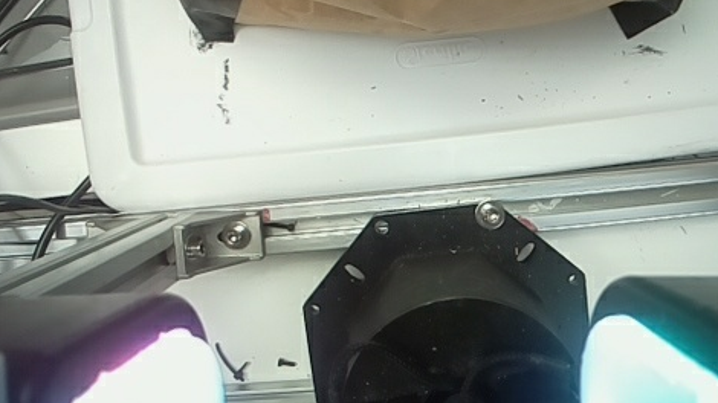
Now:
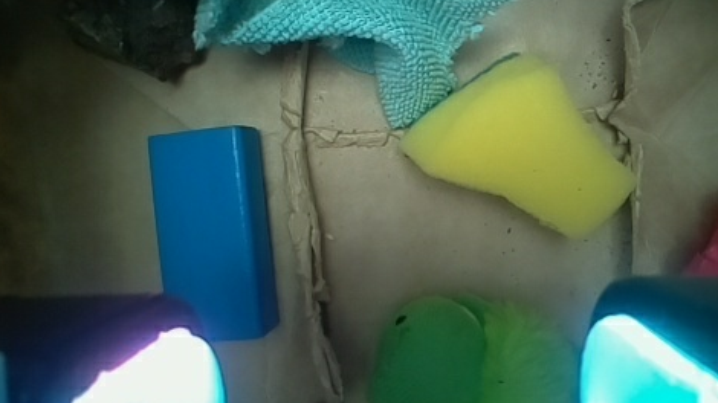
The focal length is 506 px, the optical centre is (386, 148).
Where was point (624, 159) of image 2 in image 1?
out of view
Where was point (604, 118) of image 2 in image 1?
out of view
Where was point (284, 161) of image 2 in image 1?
out of view
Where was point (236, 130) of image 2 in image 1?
out of view
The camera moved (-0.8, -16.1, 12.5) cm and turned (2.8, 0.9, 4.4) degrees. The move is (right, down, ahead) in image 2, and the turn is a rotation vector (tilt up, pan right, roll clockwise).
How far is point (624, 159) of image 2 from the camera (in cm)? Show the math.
Match in image 1: out of view, so can't triangulate
Depth ≈ 17.0 cm
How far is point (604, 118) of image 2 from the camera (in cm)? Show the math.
Match in image 1: out of view, so can't triangulate
Depth ≈ 17.1 cm
